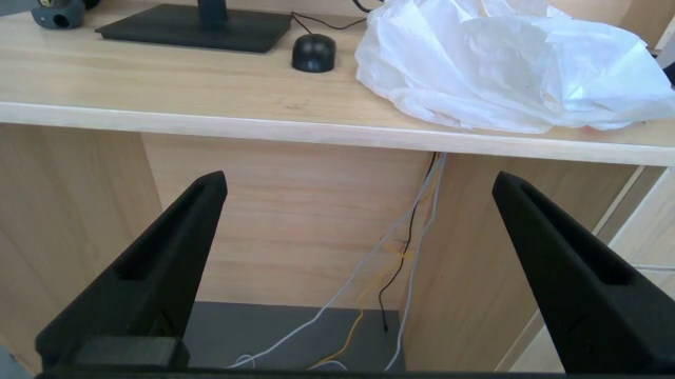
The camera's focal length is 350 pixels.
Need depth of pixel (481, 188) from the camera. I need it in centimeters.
61.2
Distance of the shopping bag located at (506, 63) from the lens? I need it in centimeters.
24.5
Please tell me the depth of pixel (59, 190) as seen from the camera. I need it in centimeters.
57.9
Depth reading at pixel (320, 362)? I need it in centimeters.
101.3
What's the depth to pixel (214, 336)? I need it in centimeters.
104.6
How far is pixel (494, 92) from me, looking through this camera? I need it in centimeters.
26.7
